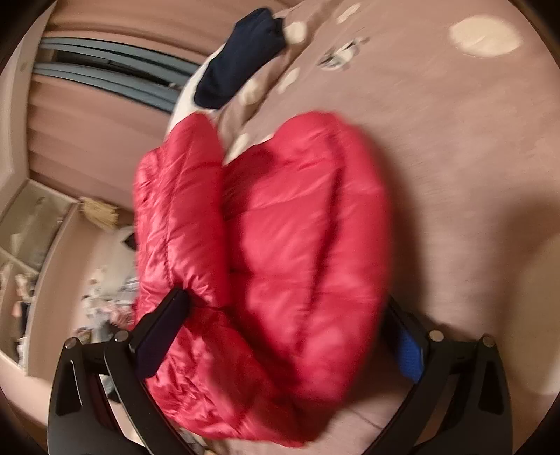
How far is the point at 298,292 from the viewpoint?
9.4cm

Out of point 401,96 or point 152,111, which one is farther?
point 152,111

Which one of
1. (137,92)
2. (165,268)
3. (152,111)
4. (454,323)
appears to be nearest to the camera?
(454,323)

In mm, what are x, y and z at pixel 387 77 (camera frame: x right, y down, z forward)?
(101, -145, 147)

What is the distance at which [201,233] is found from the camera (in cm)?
12.3

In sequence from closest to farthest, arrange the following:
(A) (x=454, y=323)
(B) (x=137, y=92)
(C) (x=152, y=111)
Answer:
(A) (x=454, y=323), (B) (x=137, y=92), (C) (x=152, y=111)

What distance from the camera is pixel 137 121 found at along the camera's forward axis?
1.12 m

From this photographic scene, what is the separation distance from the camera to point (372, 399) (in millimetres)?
89

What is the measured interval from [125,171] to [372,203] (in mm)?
1884

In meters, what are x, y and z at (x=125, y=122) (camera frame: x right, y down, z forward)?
(-1.098, -0.763, 1.093)

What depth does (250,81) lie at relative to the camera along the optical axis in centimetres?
44.2

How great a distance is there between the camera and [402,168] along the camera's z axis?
4.86 inches

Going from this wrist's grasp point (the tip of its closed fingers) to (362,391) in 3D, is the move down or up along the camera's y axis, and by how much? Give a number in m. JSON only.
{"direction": "down", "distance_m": 0.060}

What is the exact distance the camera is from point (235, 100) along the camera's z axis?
0.48 meters

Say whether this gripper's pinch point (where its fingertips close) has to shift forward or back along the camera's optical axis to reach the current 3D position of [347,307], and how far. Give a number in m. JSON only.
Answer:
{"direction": "back", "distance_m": 0.046}

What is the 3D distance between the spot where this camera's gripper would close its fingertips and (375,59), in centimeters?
24.9

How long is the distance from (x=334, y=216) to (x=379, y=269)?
0.03 metres

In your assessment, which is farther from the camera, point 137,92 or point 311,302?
point 137,92

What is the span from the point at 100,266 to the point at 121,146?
3.482 feet

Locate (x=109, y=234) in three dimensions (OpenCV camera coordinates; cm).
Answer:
(-168.3, 3.7, 164.6)

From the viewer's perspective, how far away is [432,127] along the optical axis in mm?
106

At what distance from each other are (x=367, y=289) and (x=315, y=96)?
0.27 m

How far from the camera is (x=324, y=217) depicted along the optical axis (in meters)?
0.10

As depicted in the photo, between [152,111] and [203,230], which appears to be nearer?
[203,230]

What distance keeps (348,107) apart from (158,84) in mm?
1416

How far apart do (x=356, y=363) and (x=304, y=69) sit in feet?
1.41

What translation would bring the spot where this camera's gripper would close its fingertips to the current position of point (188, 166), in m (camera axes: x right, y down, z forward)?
(-0.063, -0.080, 0.003)
